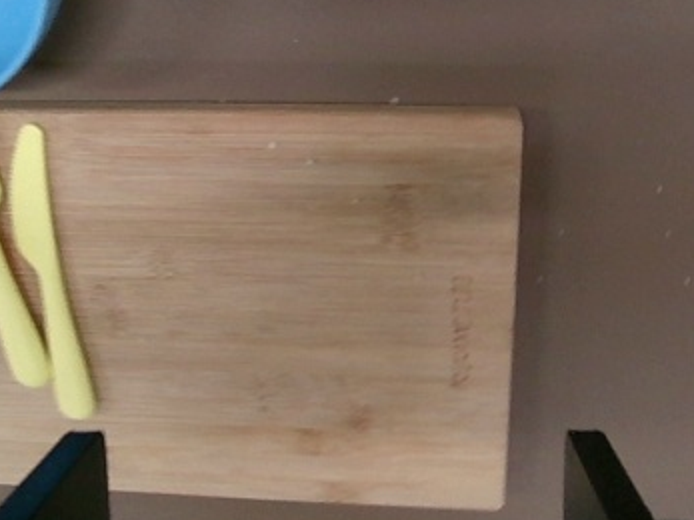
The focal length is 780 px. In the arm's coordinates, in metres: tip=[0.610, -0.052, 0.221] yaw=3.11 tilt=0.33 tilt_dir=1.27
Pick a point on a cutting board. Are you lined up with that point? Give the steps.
Cutting board: pixel (243, 297)
Going straight down, the gripper lands at: (404, 104)
Gap right in the image ≈ -0.083 m
Gap up in the image ≈ -0.102 m
Image right, in the arm's axes = (cos(yaw), sin(yaw)) = (cos(3.11), sin(3.11)) = (-1.000, 0.032)
Image up, in the arm's axes = (-sin(yaw), cos(yaw)) = (-0.032, -1.000)
Move = gap right * image right + gap up * image up = -0.083 * (-1.000, 0.032) + (-0.102) * (-0.032, -1.000) = (0.086, 0.099) m
Target = tip + move = (0.610, -0.052) + (0.086, 0.099) = (0.696, 0.047) m
Distance to move = sqrt(0.086^2 + 0.099^2) = 0.131 m
Lined up (within 0.02 m)? 0.131 >= 0.02, so no
